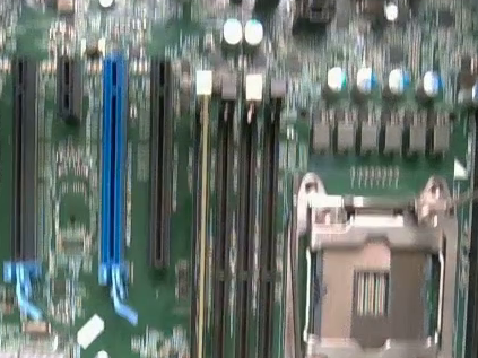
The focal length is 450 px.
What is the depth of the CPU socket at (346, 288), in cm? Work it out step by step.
True span ≈ 7.7 cm
Edge pixels: (285, 288), (454, 290)
Span in the image = √((454 − 285)² + (290 − 288)²) = 169 px
Distance = focal length × true span / span in the image = 450 × 7.7 / 169 = 20.5 cm
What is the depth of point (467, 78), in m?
0.20
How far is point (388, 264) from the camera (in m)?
0.20
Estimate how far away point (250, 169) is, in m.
0.20
